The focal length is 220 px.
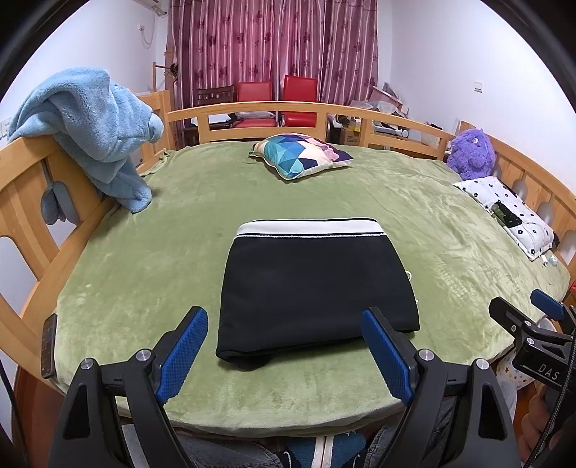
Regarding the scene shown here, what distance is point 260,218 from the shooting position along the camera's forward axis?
59.0 centimetres

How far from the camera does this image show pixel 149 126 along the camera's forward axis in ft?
1.64

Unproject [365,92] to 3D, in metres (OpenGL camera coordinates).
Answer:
(0.973, 1.908, -2.051)

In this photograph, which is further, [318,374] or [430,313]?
[430,313]

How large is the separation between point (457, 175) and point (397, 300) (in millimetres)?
1372

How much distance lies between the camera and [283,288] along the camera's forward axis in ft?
1.19

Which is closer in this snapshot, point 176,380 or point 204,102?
point 176,380

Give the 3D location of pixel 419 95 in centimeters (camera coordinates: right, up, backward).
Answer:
(136.8, 157.2, -152.0)

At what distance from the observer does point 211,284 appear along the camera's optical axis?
16.19 inches

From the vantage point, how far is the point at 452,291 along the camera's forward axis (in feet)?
1.33

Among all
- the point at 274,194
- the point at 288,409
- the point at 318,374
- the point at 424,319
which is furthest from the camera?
the point at 274,194

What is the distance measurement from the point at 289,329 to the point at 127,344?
28.4 centimetres

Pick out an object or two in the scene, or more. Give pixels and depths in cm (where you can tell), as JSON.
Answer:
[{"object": "wooden rail", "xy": [252, 108], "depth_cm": 100.8}, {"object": "green blanket", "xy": [144, 274], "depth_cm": 41.8}, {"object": "pillow", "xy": [302, 154], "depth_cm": 78.5}, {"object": "light blue towel", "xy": [90, 122]}, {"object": "purple plush toy", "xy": [472, 151]}, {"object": "black pants", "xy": [317, 288], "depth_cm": 36.3}]

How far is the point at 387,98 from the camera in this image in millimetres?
1750

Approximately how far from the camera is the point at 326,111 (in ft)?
3.42

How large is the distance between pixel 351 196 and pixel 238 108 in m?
0.80

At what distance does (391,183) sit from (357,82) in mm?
2073

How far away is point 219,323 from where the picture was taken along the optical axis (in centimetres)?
31.4
